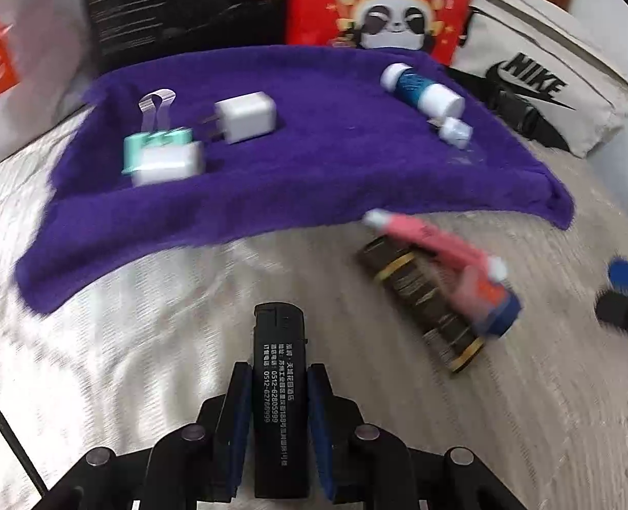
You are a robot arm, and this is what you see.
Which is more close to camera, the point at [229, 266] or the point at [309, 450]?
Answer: point at [309, 450]
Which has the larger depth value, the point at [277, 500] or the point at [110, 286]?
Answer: point at [110, 286]
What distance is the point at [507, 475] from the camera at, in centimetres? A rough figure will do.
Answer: 10
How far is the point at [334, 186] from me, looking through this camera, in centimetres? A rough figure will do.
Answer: 15
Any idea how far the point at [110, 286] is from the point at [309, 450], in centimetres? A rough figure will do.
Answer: 12
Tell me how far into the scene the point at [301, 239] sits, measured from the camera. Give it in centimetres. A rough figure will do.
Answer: 17
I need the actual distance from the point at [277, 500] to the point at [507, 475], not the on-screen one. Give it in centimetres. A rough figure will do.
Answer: 11
